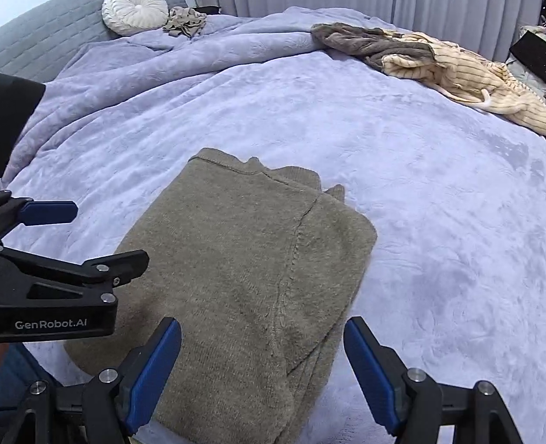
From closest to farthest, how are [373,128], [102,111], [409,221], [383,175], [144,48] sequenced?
1. [409,221]
2. [383,175]
3. [373,128]
4. [102,111]
5. [144,48]

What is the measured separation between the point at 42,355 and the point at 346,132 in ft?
1.729

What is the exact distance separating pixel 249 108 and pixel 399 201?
0.303 metres

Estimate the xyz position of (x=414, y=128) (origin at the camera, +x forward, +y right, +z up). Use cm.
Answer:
(39.6, 24.2, 16.7)

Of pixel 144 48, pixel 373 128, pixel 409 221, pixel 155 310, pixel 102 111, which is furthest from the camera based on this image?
pixel 144 48

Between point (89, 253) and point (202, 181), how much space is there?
0.536ft

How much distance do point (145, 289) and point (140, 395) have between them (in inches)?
5.59

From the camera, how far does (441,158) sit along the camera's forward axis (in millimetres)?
351

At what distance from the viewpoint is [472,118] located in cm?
41.3

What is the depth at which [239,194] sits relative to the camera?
271mm

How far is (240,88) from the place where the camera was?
502 mm

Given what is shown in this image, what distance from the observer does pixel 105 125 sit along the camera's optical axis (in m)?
0.461

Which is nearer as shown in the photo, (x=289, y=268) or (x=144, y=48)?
(x=289, y=268)

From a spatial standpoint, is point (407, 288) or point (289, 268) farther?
point (407, 288)

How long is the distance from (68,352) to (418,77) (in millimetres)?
806

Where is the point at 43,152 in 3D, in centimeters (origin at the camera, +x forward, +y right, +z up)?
(44.3, -53.5, 18.5)

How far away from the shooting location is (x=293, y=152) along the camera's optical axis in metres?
0.361

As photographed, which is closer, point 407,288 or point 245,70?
point 407,288

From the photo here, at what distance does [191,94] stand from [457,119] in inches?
21.42

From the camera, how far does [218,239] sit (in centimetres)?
22.5

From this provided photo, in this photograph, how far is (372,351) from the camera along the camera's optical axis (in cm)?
8.5

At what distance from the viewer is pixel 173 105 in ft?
1.614

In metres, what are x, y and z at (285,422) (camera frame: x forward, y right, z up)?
(0.124, 0.009, -0.115)
